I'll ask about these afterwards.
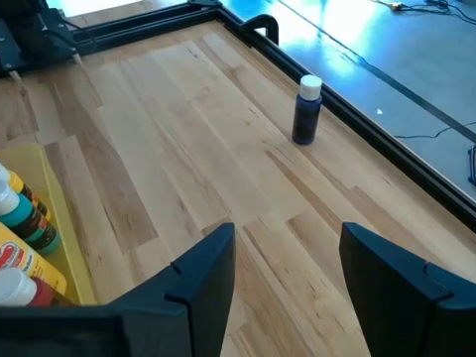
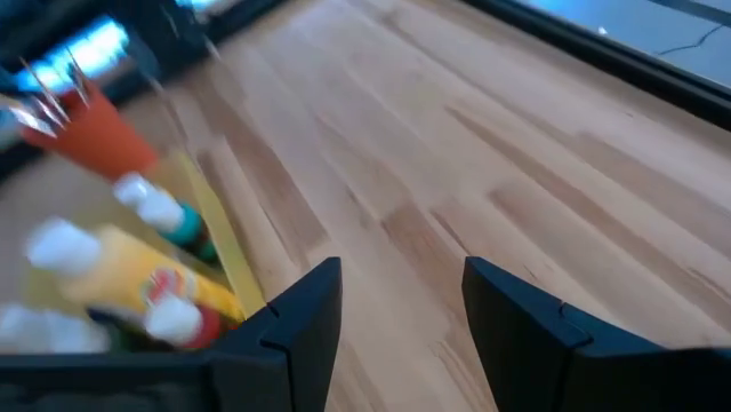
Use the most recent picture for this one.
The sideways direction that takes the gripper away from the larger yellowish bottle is right.
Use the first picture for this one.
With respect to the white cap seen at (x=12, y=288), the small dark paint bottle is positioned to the right in the frame.
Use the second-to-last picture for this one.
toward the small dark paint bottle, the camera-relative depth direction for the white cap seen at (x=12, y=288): farther
